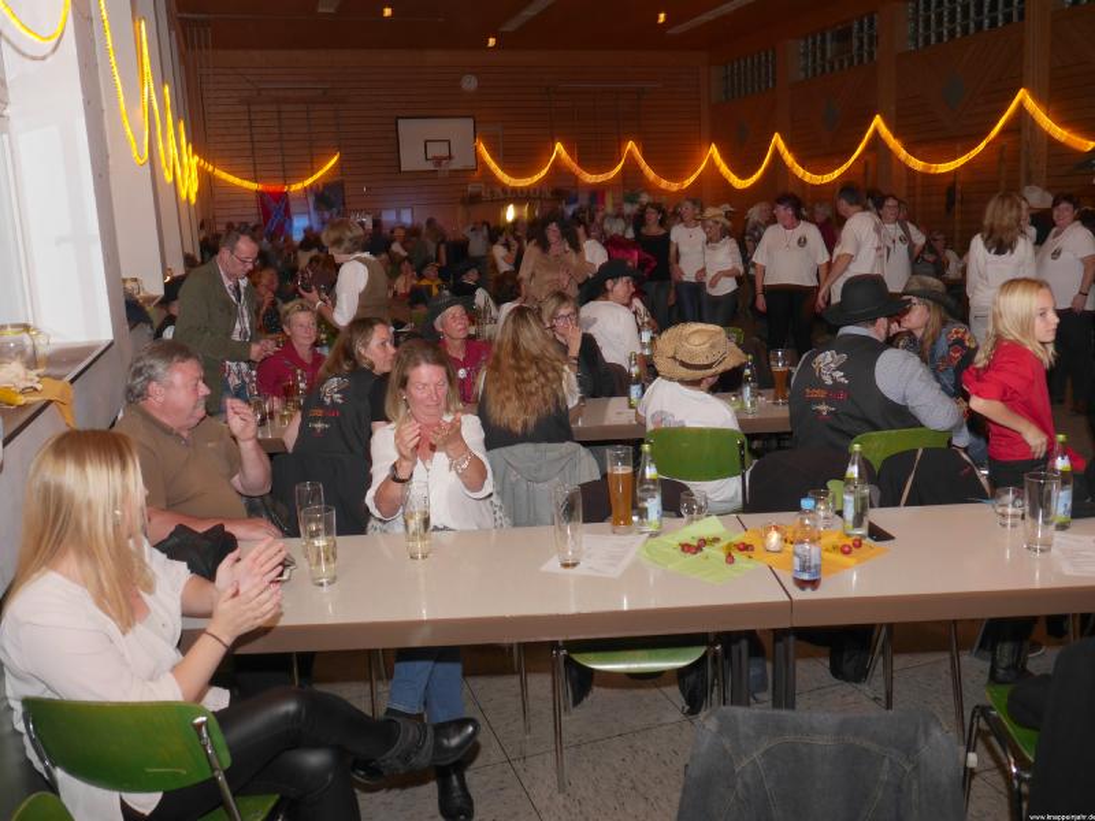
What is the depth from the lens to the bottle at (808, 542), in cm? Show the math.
Edge pixels: (808, 496), (806, 589)
Actual size across the view ≈ 22.2 cm
Size in the image = √((808 − 806)² + (589 − 496)²) = 93 px
Focal length ≈ 890 px
Distance from the camera = focal length × actual size / size in the image = 890 × 22.2 / 93 = 212.5 cm
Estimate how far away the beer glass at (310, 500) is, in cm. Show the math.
Edge pixels: (296, 483), (302, 533)
Actual size across the view ≈ 13.9 cm
Size in the image = √((302 − 296)² + (533 − 483)²) = 50 px
Distance from the camera = focal length × actual size / size in the image = 890 × 13.9 / 50 = 247.4 cm
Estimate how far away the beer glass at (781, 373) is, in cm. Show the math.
Edge pixels: (780, 348), (780, 404)
Actual size across the view ≈ 26.4 cm
Size in the image = 404 − 348 = 56 px
Distance from the camera = focal length × actual size / size in the image = 890 × 26.4 / 56 = 419.6 cm
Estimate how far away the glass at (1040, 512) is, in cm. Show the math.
Edge pixels: (1040, 471), (1038, 553)
Actual size across the view ≈ 20.7 cm
Size in the image = √((1040 − 1038)² + (553 − 471)²) = 82 px
Distance from the camera = focal length × actual size / size in the image = 890 × 20.7 / 82 = 224.7 cm
